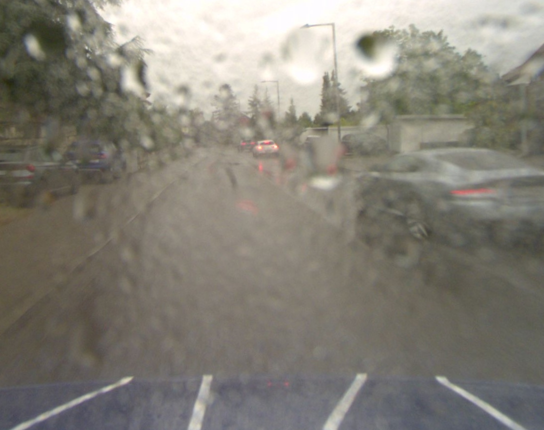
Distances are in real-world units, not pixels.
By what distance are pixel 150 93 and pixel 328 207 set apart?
201ft

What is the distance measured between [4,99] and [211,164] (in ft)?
53.0

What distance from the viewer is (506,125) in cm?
1841

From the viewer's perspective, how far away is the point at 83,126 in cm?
2078

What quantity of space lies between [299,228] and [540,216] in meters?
4.53

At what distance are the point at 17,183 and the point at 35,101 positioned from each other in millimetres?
12512

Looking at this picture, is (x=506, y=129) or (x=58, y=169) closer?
(x=58, y=169)

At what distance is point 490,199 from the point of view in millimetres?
5393

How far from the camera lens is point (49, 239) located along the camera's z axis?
7.51 metres

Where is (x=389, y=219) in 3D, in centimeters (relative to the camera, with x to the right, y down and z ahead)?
(183, 2, 796)

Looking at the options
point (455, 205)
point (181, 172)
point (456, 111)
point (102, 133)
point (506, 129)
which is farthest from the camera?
point (456, 111)

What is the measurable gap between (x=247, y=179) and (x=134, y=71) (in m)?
9.36

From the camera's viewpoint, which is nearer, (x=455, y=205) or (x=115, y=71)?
(x=455, y=205)

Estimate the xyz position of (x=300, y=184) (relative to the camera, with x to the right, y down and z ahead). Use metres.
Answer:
(0.84, -1.13, 16.18)

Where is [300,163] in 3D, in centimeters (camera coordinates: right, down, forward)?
(144, -309, 2703)

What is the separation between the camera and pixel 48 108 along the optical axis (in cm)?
2012

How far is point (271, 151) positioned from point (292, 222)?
25.9m

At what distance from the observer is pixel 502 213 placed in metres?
4.96

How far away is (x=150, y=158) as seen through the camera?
92.4ft

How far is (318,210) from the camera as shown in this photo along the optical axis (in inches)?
424

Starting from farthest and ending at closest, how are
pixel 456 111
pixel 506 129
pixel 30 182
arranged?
pixel 456 111
pixel 506 129
pixel 30 182

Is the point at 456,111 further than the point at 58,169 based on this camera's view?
Yes

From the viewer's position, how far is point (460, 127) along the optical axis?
27.7m
